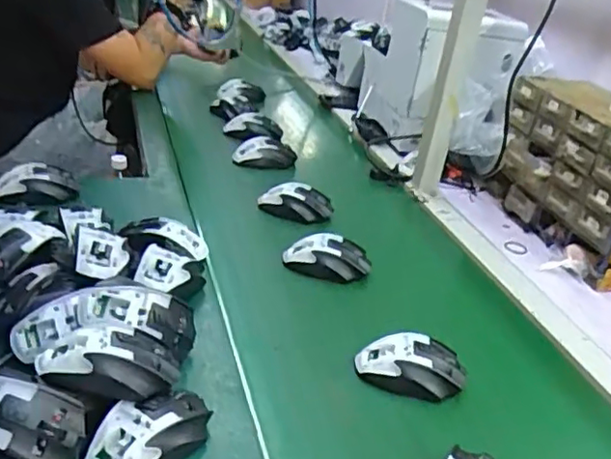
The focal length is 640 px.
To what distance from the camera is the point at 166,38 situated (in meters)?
1.702

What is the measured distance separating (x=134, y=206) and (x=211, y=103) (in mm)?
521

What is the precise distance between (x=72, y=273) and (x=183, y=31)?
1147 mm

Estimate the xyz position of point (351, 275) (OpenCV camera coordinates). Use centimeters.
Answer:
(6.4, 6.4, 86.7)

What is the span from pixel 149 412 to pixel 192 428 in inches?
1.61

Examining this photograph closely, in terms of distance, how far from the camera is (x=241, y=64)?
1.736 meters

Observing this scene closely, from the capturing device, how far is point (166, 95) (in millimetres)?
1553

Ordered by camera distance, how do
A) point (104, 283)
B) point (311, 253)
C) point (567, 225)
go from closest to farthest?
point (104, 283) → point (311, 253) → point (567, 225)

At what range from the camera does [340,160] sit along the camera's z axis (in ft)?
4.433

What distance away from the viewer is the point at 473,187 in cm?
120.3

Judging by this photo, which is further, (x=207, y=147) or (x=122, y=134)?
(x=122, y=134)

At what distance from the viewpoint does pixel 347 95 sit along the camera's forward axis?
1.722m

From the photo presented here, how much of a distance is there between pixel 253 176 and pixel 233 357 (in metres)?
0.591

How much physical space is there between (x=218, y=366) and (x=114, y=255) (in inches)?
6.62

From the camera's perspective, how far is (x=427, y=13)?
4.032ft

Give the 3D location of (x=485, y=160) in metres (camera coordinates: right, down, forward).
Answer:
(0.332, -0.126, 1.176)

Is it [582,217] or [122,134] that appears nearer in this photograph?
[582,217]

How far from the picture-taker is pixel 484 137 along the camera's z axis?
3.697 feet

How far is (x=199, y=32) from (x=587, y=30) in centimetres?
96.1

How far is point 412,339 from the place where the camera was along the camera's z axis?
0.692m

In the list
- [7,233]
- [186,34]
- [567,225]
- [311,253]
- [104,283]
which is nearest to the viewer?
[104,283]

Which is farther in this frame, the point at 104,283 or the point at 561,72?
the point at 561,72

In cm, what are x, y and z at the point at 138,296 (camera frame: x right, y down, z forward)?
(-16.3, 6.6, 62.2)
